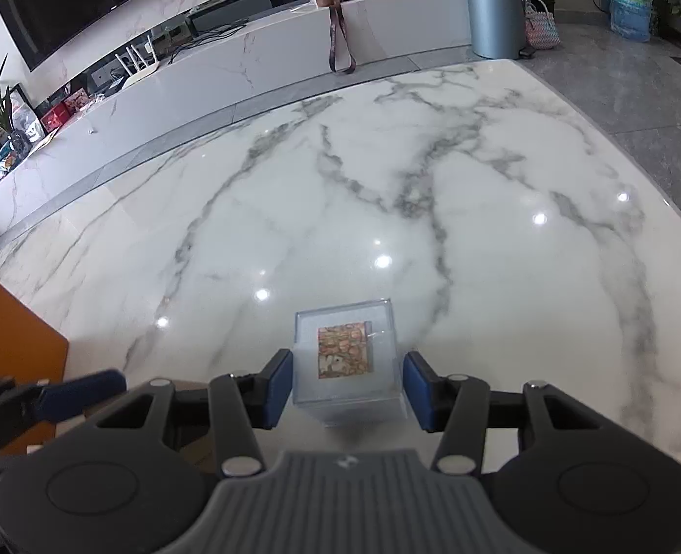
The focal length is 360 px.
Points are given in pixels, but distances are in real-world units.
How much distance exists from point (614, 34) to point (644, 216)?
216.4cm

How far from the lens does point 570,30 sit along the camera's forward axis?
1.35 m

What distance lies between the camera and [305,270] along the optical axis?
246 mm

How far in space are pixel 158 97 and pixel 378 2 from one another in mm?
1023

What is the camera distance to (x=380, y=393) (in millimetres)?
123

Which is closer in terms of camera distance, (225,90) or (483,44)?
(483,44)

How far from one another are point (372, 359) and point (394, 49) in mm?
1590

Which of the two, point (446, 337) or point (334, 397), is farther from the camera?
point (446, 337)

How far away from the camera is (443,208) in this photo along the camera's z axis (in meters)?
0.25

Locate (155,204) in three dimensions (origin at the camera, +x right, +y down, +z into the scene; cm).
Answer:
(-19.9, -7.7, 35.4)

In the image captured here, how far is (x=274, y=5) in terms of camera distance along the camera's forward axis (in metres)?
1.36

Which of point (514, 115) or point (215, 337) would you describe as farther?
point (514, 115)

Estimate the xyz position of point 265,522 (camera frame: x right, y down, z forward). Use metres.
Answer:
(-0.011, 0.035, 0.043)

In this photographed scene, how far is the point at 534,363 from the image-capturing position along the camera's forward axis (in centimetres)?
17.0

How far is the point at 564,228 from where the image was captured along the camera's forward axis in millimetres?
213

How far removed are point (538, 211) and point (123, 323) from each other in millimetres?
329

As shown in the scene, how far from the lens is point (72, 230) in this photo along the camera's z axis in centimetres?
39.1

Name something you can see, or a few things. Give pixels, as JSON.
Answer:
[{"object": "clear plastic cube", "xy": [347, 360]}]
